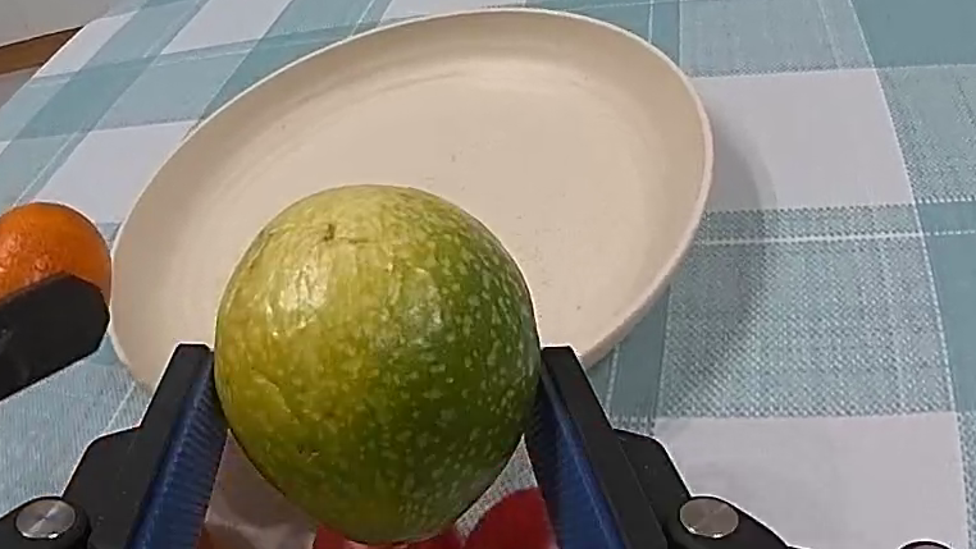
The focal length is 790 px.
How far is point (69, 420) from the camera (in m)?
0.240
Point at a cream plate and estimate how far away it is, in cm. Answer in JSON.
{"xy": [553, 127], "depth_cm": 26.8}
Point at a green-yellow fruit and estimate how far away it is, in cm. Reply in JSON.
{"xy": [375, 329], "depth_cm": 9.4}
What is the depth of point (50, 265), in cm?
16.1
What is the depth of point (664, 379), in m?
0.182
